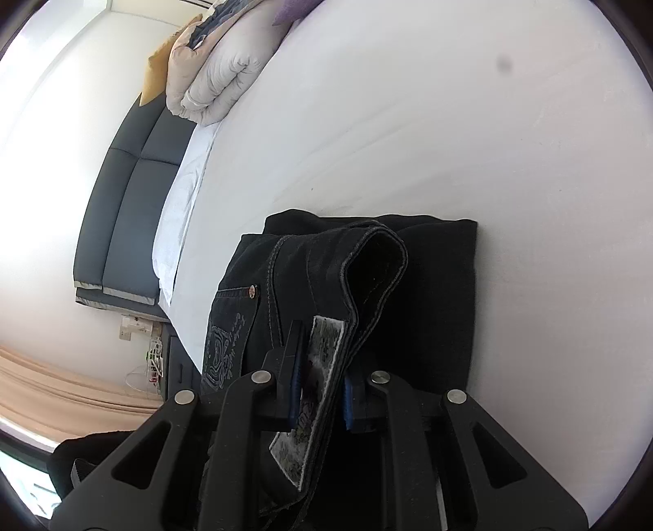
**how far away is the point at (400, 161) from the camera in this shot
Answer in cm.**
About 18.0cm

**how far away is the point at (334, 166) from the camera in this shot
Answer in cm.**
About 25.0cm

**how far away is the point at (385, 170) from the camera in this shot
Answer in cm.**
About 19.1cm

**how far away is the point at (193, 130) from the camera in this shot
Answer in cm.**
About 163.7cm

**how far away is the point at (228, 128) from the camera in this shot
Answer in cm.**
About 89.9cm

